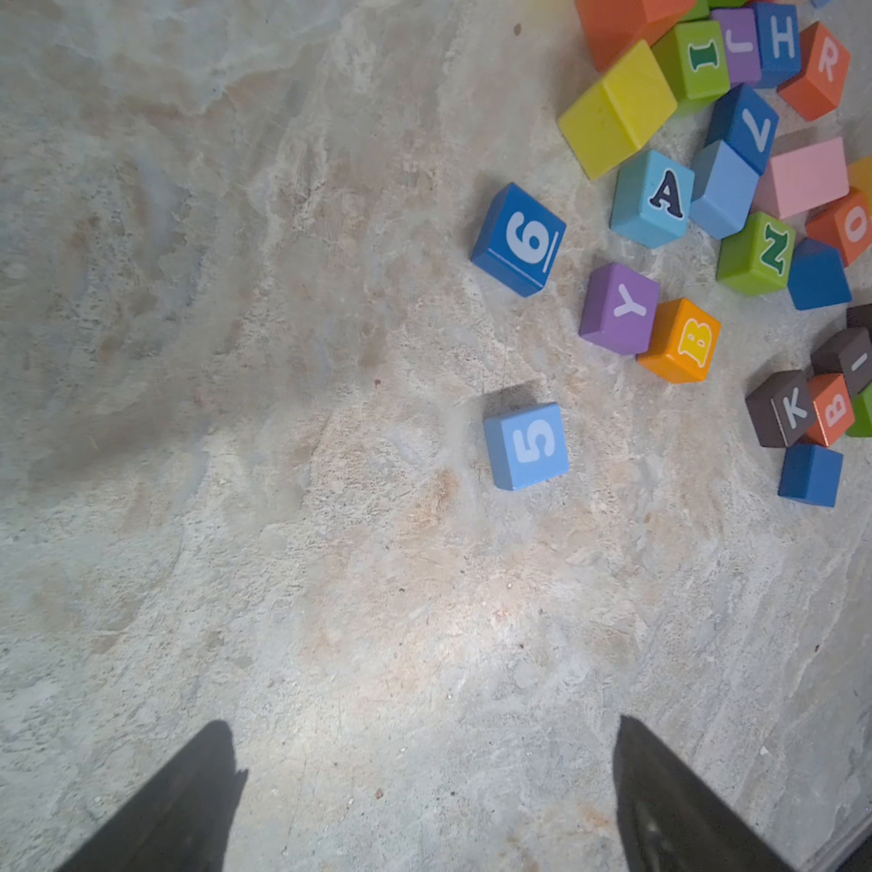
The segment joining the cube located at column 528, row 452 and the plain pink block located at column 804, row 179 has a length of 21.0 cm.
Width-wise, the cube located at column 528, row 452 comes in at 3.3 cm.
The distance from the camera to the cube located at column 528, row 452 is 20.2 cm.
